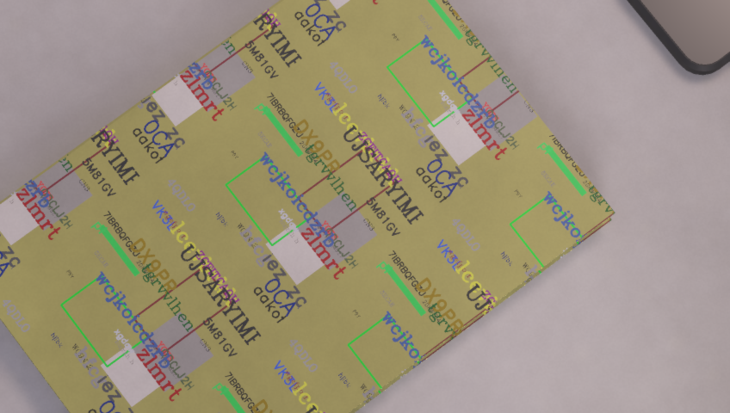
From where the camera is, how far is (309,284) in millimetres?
978

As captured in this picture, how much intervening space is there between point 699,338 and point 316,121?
0.15m

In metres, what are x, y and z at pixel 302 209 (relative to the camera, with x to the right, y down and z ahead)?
(-0.021, 0.001, 0.984)

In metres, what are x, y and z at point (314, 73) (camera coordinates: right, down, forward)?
(-0.018, -0.046, 0.994)

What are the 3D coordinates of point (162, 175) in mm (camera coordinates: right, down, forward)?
(-70, -11, 985)

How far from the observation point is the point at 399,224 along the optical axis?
3.225 feet

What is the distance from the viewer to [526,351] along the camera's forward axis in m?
0.99

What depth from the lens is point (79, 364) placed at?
0.97 m

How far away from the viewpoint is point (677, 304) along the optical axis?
0.99 metres

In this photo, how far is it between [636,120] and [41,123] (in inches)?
8.22

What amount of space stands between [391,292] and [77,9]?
152 millimetres

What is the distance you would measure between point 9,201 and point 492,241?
0.17 m

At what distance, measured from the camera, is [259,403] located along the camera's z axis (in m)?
0.97

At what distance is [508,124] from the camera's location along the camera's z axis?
39.03 inches

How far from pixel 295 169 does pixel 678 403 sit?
0.508ft

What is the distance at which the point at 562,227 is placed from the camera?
98.4 cm

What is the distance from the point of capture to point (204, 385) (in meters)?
0.97

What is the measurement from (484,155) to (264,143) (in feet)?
0.25
